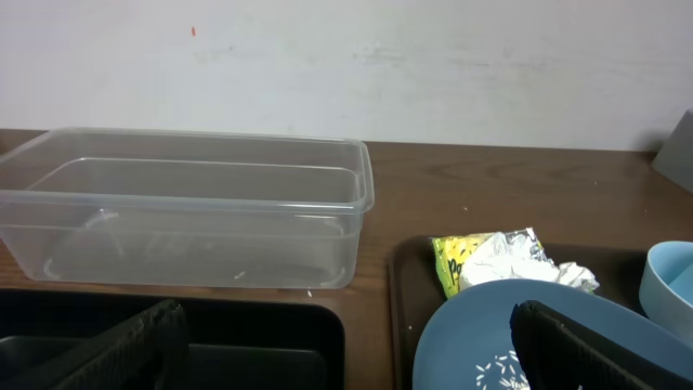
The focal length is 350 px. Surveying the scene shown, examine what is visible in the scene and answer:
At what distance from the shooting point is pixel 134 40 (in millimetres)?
525

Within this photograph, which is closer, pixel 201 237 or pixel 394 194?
pixel 201 237

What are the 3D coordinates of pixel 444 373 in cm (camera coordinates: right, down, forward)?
(6.5, 12.1, 23.8)

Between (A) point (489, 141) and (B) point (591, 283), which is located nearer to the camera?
(B) point (591, 283)

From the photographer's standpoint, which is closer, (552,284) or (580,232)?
(552,284)

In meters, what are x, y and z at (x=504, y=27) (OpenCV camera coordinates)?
(0.239, -0.259, 0.538)

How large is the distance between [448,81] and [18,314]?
0.58m

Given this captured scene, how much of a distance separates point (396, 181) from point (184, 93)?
14.61 inches

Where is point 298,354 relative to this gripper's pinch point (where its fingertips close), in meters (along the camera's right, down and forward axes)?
(-0.037, 0.085, 0.167)

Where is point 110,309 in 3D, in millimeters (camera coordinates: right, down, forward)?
(-172, 82, 252)

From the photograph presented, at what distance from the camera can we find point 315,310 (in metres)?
0.25

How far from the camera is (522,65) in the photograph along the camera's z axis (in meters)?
0.57

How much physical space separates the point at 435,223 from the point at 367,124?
0.830ft

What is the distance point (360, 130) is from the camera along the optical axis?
613mm

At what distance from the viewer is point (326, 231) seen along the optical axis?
28.1 cm

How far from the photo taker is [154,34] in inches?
20.54

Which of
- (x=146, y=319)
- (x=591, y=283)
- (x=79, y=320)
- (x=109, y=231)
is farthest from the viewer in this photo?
(x=591, y=283)

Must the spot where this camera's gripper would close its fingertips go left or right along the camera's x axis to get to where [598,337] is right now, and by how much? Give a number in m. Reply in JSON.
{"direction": "right", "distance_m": 0.052}

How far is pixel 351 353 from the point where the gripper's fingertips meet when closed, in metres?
0.19

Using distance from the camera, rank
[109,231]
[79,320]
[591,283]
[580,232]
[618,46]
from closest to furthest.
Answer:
1. [79,320]
2. [109,231]
3. [591,283]
4. [580,232]
5. [618,46]

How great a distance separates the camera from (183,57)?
54.1 cm

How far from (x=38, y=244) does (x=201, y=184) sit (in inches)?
5.83

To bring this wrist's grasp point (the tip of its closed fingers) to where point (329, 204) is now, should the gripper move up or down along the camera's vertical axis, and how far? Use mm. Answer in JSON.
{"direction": "up", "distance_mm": 27}

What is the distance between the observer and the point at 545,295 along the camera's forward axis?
26.9 centimetres

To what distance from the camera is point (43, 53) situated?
0.53 m

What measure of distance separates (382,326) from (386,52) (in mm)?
422

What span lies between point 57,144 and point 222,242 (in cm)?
21.1
